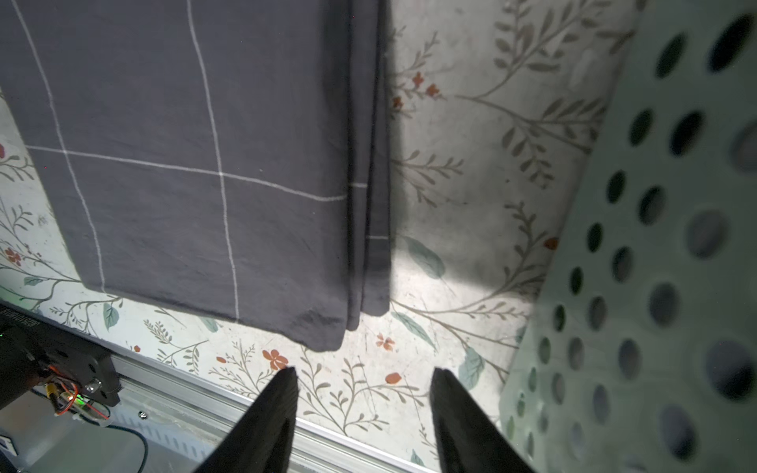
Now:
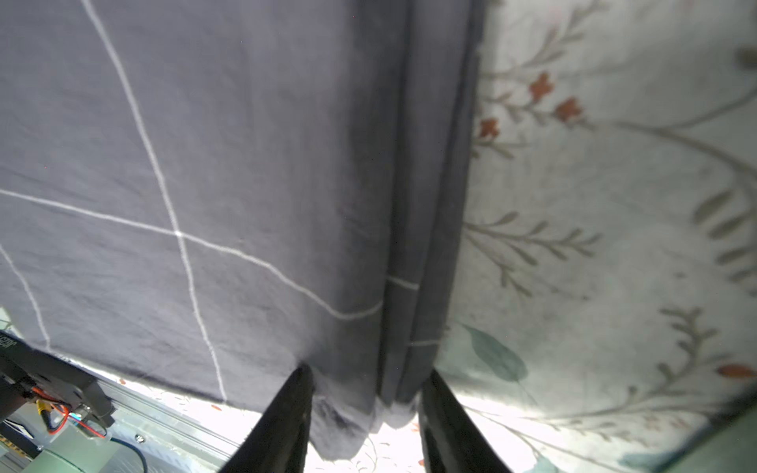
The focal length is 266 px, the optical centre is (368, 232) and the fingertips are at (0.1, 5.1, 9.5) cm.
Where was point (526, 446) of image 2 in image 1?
[456, 339]
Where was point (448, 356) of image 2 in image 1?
[396, 264]
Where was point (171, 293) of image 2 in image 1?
[210, 223]
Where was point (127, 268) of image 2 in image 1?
[179, 208]
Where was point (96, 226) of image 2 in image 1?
[163, 176]
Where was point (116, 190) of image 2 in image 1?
[185, 146]
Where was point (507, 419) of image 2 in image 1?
[440, 315]
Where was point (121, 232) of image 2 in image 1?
[181, 178]
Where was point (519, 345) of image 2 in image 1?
[436, 246]
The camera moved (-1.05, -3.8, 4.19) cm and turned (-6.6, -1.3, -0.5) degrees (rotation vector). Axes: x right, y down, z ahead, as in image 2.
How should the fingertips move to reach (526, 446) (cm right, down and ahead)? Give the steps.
Match in image 1: (456, 339)
Lens distortion: small
Without the rotation = (456, 339) rotated by (6.6, 1.3, 0.5) degrees = (458, 306)
Disparity in y = 306 - 446 = -140 px
Pixels from centre = 306 - 232 = 74 px
Depth = (focal length · move down - pixels from centre · move ahead) / disparity = (266 · (-3.8) - 74 · 4.19) / (-140) = (-1010.8 - 310.06) / (-140) = -1320.86 / (-140) = 9.4 cm
Right of the camera ≈ 5.6 cm
Down from the camera ≈ 7.1 cm
From the fingertips = (right, down, depth) - fingertips = (5.6, 7.1, 9.4) - (0.1, 5.1, 9.5) = (5.5, 2.0, -0.1) cm
Between the fingers? no
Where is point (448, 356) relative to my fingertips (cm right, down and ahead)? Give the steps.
Match in image 1: (396, 264)
Lens distortion: small
Without the rotation = (396, 264) rotated by (6.6, 1.3, 0.5) degrees = (402, 234)
Disparity in y = 234 - 356 = -122 px
Pixels from centre = 234 - 232 = 2 px
Depth = (focal length · move down - pixels from centre · move ahead) / disparity = (266 · (-3.8) - 2 · 4.19) / (-122) = (-1010.8 - 8.38) / (-122) = -1019.18 / (-122) = 8.4 cm
Right of the camera ≈ 2.5 cm
Down from the camera ≈ 3.6 cm
From the fingertips = (right, down, depth) - fingertips = (2.5, 3.6, 8.4) - (0.1, 5.1, 9.5) = (2.4, -1.5, -1.1) cm
Between the fingers? maybe
